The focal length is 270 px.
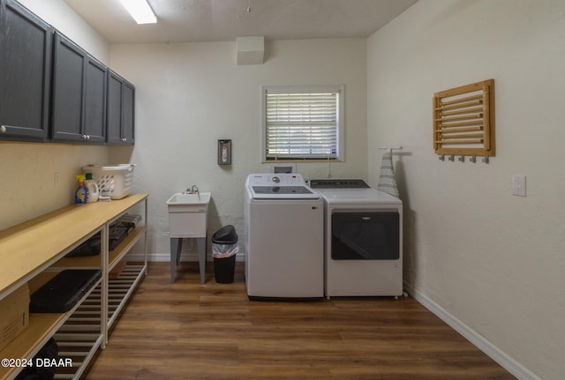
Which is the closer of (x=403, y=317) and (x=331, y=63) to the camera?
(x=403, y=317)

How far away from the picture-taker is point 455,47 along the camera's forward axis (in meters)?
2.02

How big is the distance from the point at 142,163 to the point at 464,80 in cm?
331

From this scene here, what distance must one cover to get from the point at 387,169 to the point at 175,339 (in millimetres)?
2324

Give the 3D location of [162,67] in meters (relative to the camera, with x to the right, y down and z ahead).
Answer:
(-1.42, -1.46, 3.24)

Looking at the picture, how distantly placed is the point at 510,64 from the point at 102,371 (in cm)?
306

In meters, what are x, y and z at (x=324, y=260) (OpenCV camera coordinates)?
(0.38, 0.65, 2.49)

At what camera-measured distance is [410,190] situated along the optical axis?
2.61 meters

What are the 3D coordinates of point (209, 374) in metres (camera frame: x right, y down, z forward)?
(-0.44, 1.11, 1.63)

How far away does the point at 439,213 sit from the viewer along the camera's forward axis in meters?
2.23

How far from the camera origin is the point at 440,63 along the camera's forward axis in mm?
2176

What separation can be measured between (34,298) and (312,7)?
2.99m

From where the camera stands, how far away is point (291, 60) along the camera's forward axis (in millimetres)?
3275

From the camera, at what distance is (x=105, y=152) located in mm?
3176

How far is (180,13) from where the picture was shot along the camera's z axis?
2.59 metres

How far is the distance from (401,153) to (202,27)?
245 cm

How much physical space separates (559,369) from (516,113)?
141 centimetres

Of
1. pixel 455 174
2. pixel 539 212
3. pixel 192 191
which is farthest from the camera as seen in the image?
pixel 192 191

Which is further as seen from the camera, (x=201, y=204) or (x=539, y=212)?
(x=201, y=204)

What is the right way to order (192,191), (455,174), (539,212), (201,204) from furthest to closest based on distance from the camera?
(192,191), (201,204), (455,174), (539,212)

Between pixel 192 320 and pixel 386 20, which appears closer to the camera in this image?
pixel 192 320

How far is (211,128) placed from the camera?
3.30 metres

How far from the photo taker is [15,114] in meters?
1.47
